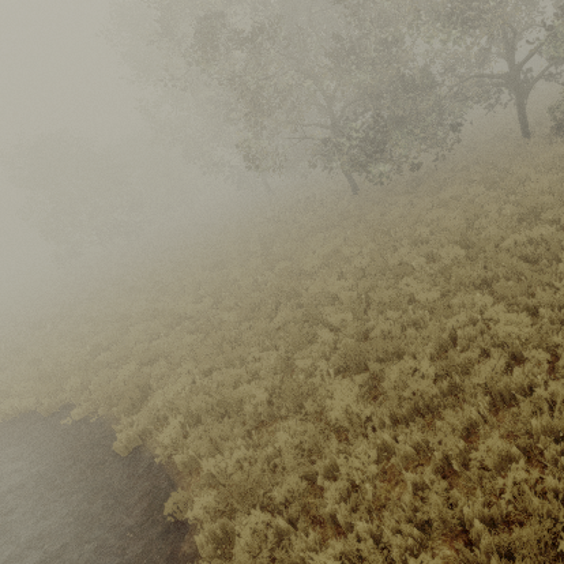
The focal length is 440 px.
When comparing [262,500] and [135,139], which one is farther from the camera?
[135,139]

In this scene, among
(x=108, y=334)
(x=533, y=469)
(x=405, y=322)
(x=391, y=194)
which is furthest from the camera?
(x=391, y=194)

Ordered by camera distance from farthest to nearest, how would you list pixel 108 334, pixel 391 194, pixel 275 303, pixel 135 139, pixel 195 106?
pixel 135 139, pixel 195 106, pixel 391 194, pixel 108 334, pixel 275 303

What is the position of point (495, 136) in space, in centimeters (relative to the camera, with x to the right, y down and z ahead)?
(1160, -790, 2172)

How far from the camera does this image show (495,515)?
14.9 ft

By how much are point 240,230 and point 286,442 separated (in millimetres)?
20787

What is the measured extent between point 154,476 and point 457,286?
21.8 feet

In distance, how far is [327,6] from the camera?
2111cm

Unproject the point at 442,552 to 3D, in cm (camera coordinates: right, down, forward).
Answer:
(167, 274, 470)

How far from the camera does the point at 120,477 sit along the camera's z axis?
8.78 meters

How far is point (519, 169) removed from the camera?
1438 centimetres

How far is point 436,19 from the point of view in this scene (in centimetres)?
1476

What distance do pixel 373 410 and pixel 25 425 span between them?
1063 cm

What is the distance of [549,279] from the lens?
7675 millimetres

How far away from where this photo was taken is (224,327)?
1220 cm

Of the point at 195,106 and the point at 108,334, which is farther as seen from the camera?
the point at 195,106

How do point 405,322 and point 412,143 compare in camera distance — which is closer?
point 405,322

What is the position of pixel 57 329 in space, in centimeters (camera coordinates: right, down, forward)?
(-1008, 194, 2173)

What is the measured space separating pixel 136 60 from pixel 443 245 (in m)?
28.8

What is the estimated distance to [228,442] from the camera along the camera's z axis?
7.73 m

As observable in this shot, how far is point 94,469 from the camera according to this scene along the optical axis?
31.1 ft

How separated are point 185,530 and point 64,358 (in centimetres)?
1107
